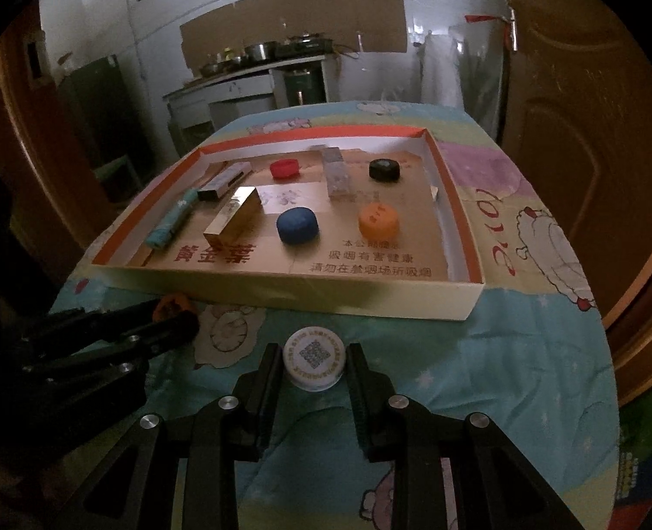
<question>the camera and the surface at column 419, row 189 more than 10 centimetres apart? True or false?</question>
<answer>true</answer>
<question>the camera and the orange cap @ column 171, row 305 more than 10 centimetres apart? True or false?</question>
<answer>true</answer>
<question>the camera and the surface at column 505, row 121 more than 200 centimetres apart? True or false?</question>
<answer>false</answer>
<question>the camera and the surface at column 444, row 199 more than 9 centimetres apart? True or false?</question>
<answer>true</answer>
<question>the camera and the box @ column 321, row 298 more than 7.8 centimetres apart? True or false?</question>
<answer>true</answer>
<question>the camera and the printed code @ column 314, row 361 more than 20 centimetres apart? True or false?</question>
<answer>false</answer>
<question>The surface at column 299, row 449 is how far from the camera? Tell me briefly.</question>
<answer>Somewhere near 10.1 centimetres.</answer>
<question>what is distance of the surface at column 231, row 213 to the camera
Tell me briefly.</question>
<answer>Maybe 20.2 centimetres.</answer>
